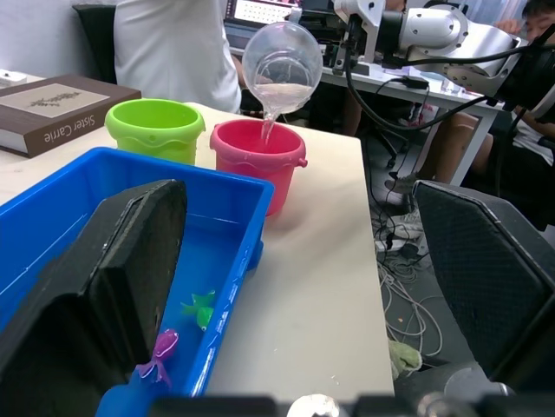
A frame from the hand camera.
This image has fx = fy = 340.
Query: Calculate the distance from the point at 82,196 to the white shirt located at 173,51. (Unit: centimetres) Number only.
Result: 69
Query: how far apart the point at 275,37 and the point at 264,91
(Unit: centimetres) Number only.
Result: 6
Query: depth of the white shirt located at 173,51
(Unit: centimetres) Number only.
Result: 89
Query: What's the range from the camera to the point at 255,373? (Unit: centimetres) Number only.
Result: 24
